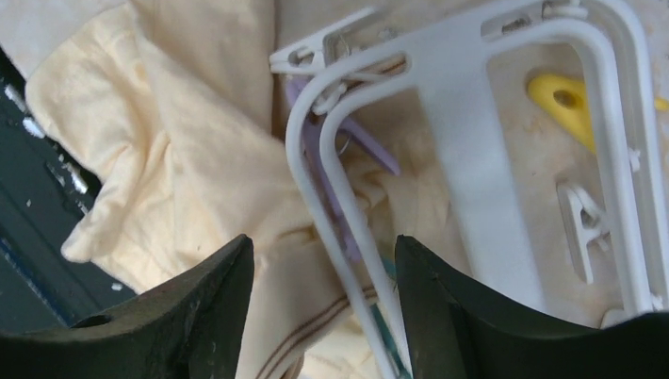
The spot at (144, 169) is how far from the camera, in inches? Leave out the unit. 7.6
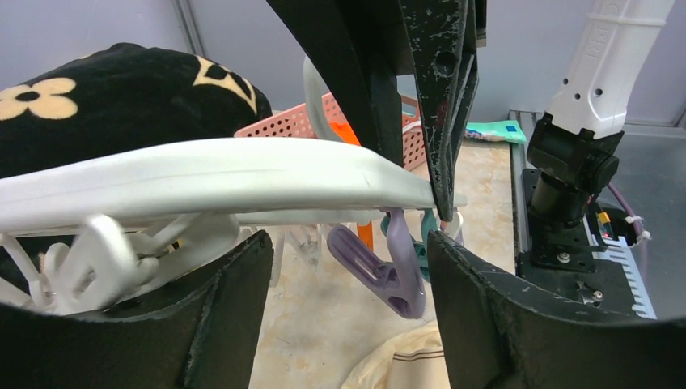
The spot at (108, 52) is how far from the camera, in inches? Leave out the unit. 21.3
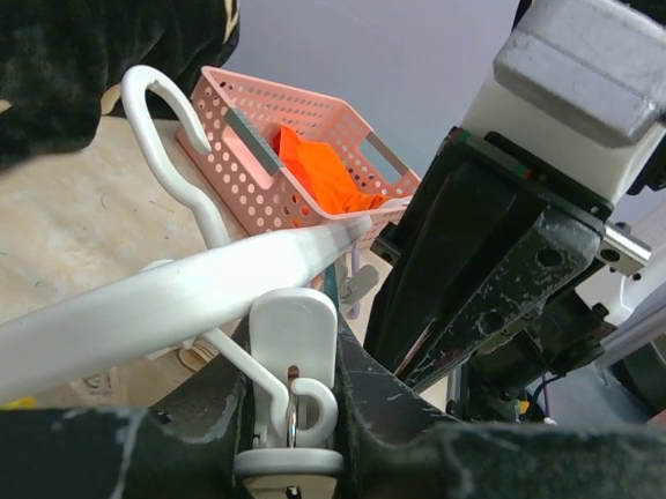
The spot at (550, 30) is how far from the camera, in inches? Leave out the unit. 5.0
